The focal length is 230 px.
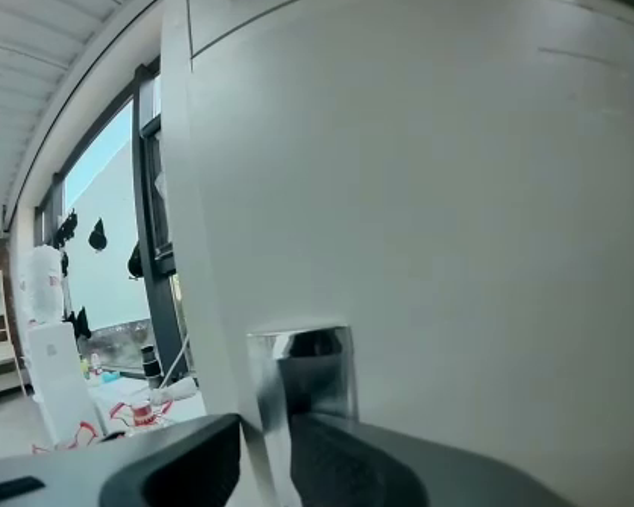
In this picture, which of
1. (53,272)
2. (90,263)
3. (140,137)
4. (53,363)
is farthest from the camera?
(90,263)

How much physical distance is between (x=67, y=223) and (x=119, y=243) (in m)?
1.083

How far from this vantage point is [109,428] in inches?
27.10

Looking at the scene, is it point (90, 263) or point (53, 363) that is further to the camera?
point (90, 263)

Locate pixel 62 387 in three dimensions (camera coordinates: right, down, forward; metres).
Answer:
(-1.275, 0.637, 0.583)

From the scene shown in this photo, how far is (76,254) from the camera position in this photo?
4.423 ft

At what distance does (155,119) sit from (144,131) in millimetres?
95

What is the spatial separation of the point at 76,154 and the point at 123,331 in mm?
1908

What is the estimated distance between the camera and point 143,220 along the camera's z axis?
38.92 inches

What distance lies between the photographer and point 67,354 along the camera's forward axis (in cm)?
67.4

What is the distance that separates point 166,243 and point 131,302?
54.3cm

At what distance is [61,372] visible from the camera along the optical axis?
60.7 cm

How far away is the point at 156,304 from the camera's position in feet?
3.112

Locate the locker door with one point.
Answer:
(492, 220)

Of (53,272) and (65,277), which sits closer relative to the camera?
(53,272)

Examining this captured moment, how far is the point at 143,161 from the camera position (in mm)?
1052

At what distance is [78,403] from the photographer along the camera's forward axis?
24.54 inches

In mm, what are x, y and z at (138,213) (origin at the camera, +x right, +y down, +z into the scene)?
(-923, -258, 1003)
